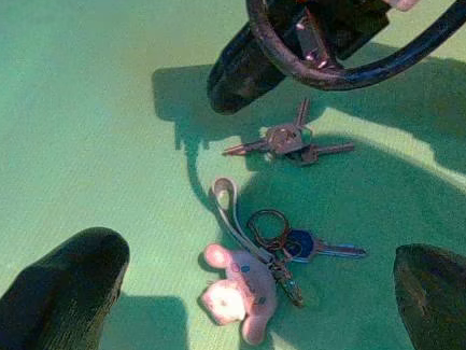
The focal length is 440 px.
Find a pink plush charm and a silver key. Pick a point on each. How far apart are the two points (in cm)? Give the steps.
Pink plush charm: pixel (244, 295), depth ~ 21.8 cm
Silver key: pixel (302, 246), depth ~ 23.8 cm
Offset across the image ~ 4.0 cm
Depth offset = 23.8 - 21.8 = 2.0 cm
Total distance = sqrt(offset across the image**2 + depth offset**2) = sqrt(4.0**2 + 2.0**2) = 4.5 cm
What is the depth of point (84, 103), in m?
0.300
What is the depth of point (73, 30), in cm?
33.8
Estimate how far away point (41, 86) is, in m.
0.312
